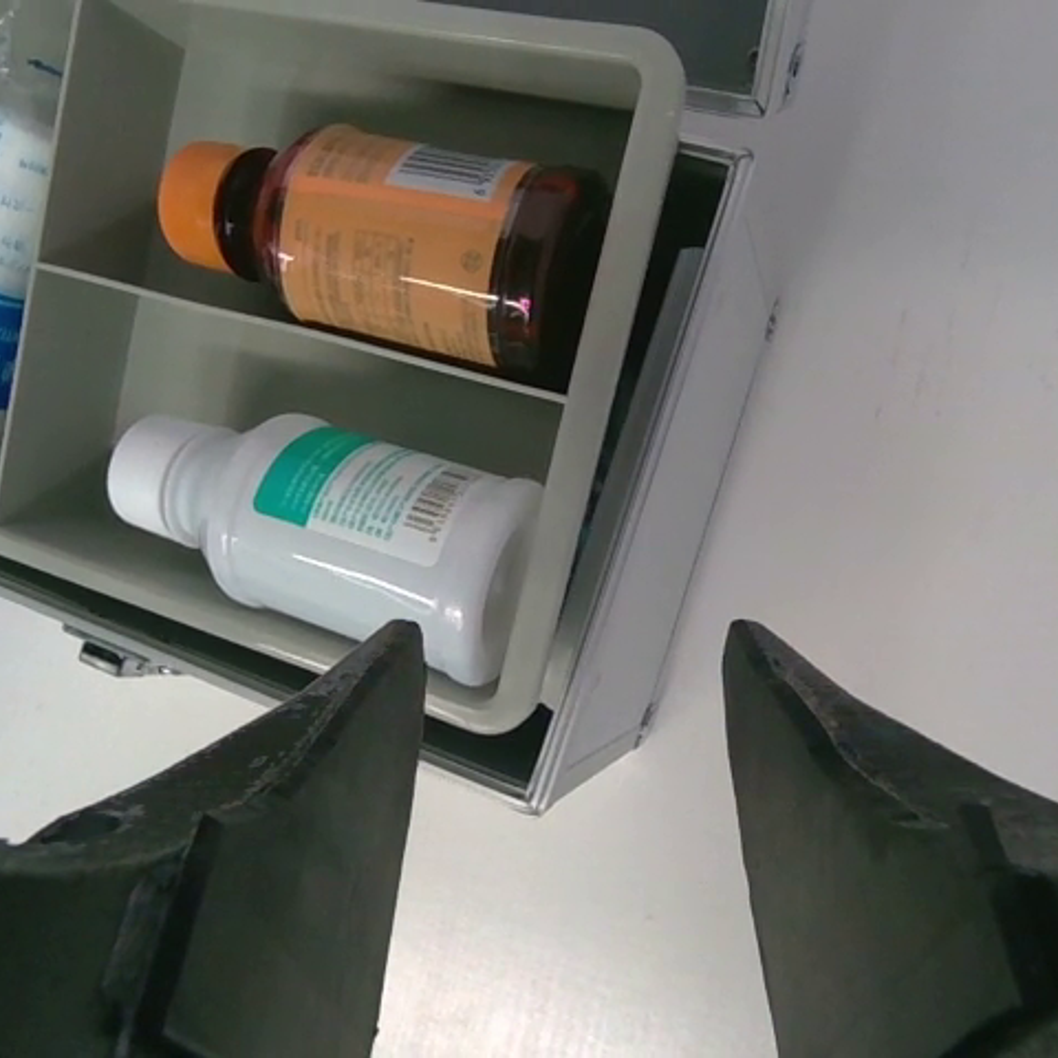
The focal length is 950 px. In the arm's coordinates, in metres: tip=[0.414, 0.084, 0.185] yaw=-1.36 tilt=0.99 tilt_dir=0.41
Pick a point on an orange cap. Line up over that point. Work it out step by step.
Orange cap: at (201, 164)
Where the gripper would land: (727, 617)
Gap right in the image: about -0.095 m
Gap up in the image: about 0.102 m
Image right, in the arm's axes = (cos(yaw), sin(yaw)) = (cos(-1.36), sin(-1.36)) = (0.209, -0.978)
Image up, in the arm's axes = (-sin(yaw), cos(yaw)) = (0.978, 0.209)
Move = gap right * image right + gap up * image up = -0.095 * (0.209, -0.978) + 0.102 * (0.978, 0.209) = (0.080, 0.114) m
Target = tip + move = (0.414, 0.084) + (0.080, 0.114) = (0.494, 0.198) m
Length of the move = sqrt(0.080^2 + 0.114^2) = 0.139 m
Already lined up (within 0.02 m)? 0.139 >= 0.02, so no
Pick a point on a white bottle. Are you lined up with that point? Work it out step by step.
White bottle: at (358, 534)
Where the gripper would land: (727, 617)
Gap right in the image: about -0.054 m
Gap up in the image: about 0.019 m
Image right, in the arm's axes = (cos(yaw), sin(yaw)) = (cos(-1.36), sin(-1.36)) = (0.209, -0.978)
Image up, in the arm's axes = (-sin(yaw), cos(yaw)) = (0.978, 0.209)
Move = gap right * image right + gap up * image up = -0.054 * (0.209, -0.978) + 0.019 * (0.978, 0.209) = (0.007, 0.057) m
Target = tip + move = (0.414, 0.084) + (0.007, 0.057) = (0.421, 0.141) m
Length of the move = sqrt(0.007^2 + 0.057^2) = 0.057 m
Lined up (within 0.02 m)? 0.057 >= 0.02, so no
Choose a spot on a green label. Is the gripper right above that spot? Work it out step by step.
Green label: at (311, 457)
Where the gripper would land: (727, 617)
Gap right in the image: about -0.068 m
Gap up in the image: about 0.036 m
Image right, in the arm's axes = (cos(yaw), sin(yaw)) = (cos(-1.36), sin(-1.36)) = (0.209, -0.978)
Image up, in the arm's axes = (-sin(yaw), cos(yaw)) = (0.978, 0.209)
Move = gap right * image right + gap up * image up = -0.068 * (0.209, -0.978) + 0.036 * (0.978, 0.209) = (0.021, 0.074) m
Target = tip + move = (0.414, 0.084) + (0.021, 0.074) = (0.435, 0.158) m
Length of the move = sqrt(0.021^2 + 0.074^2) = 0.077 m
Lined up (within 0.02 m)? 0.077 >= 0.02, so no
